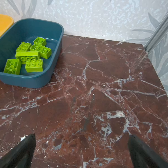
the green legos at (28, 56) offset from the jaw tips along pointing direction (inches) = 9.5
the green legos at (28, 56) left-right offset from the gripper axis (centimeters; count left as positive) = 15.8
